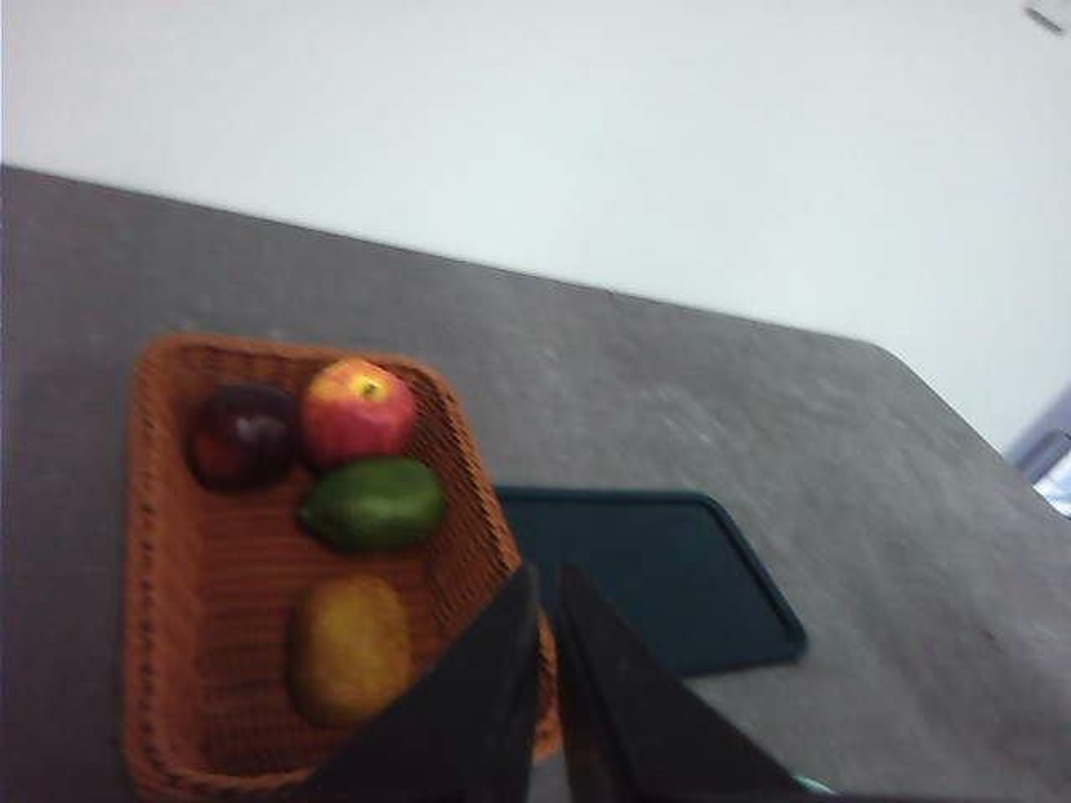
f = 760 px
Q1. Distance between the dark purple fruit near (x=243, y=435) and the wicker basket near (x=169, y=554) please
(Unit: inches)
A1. approx. 3.3 in

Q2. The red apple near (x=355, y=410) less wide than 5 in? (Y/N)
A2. Y

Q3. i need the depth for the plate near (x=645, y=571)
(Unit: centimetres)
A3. approx. 55.9 cm

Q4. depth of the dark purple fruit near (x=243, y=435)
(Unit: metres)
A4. approx. 0.426 m

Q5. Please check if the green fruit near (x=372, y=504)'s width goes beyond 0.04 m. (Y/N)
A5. Y

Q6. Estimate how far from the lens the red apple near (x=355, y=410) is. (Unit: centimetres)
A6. approx. 45.7 cm

